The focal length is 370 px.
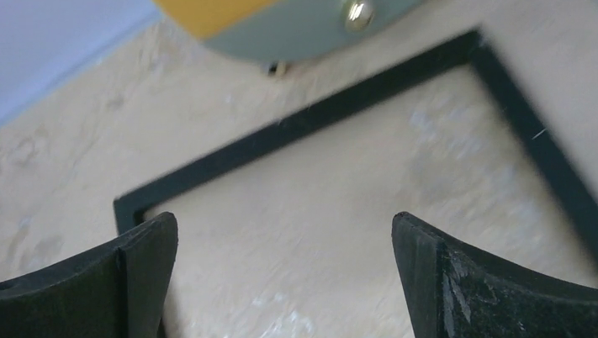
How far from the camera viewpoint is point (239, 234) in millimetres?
300

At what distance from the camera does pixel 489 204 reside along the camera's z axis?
0.833 feet

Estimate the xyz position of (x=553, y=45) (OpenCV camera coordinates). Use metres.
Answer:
(0.187, -0.091, 0.275)

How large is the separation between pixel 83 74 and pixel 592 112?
0.482 metres

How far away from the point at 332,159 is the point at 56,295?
0.241 m

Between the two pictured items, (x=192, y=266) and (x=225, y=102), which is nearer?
(x=192, y=266)

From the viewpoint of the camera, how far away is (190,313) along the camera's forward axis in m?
0.291

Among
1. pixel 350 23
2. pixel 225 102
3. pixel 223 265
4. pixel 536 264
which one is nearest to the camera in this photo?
pixel 536 264

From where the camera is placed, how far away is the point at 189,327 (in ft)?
0.943

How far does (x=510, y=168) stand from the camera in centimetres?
25.7

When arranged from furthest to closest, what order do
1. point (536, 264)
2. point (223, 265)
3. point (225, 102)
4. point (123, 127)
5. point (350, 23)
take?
1. point (123, 127)
2. point (225, 102)
3. point (223, 265)
4. point (350, 23)
5. point (536, 264)

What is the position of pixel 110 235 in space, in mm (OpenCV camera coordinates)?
(-178, 62, 336)

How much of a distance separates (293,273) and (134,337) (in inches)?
7.18

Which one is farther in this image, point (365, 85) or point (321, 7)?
point (365, 85)

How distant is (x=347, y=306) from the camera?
0.259 meters

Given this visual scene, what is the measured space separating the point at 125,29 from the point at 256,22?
0.240 meters

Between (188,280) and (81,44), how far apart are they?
0.305 metres

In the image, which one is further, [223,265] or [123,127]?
[123,127]

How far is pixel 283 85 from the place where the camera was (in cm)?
33.1

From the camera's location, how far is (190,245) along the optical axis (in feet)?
1.014

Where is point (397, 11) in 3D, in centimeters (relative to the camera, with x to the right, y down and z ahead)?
(7.6, -12.2, 28.8)

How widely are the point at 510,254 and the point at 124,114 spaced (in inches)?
14.45

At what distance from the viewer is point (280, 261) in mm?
283
